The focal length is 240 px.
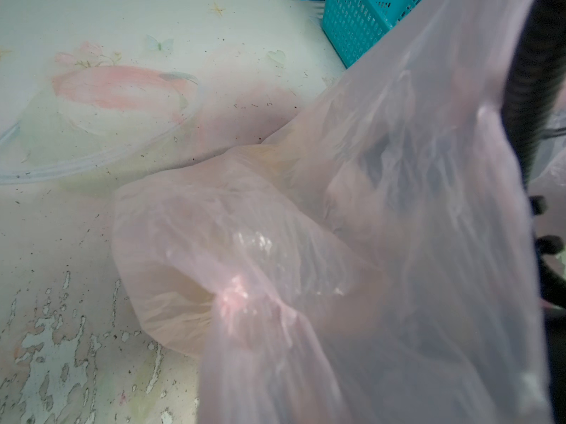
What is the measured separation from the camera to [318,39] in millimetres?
508

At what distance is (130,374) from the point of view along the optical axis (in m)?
0.198

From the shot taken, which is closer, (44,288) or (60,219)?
(44,288)

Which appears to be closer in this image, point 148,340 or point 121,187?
point 148,340

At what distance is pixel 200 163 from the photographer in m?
0.308

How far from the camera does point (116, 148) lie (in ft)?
0.922

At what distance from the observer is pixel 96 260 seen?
8.87 inches

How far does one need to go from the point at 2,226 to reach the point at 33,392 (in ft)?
0.499

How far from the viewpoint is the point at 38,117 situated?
266mm

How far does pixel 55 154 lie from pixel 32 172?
0.029m

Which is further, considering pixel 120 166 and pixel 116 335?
pixel 120 166

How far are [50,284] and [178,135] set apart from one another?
21.2 centimetres

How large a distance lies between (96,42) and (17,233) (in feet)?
0.905

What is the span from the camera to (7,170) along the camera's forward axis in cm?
23.2

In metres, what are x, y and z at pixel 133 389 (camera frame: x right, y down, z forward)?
(-0.137, 0.152, 0.194)

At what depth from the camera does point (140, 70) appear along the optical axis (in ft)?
1.119

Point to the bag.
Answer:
(353, 257)

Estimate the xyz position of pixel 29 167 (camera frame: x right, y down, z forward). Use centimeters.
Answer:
(-27.9, -4.7, 24.1)
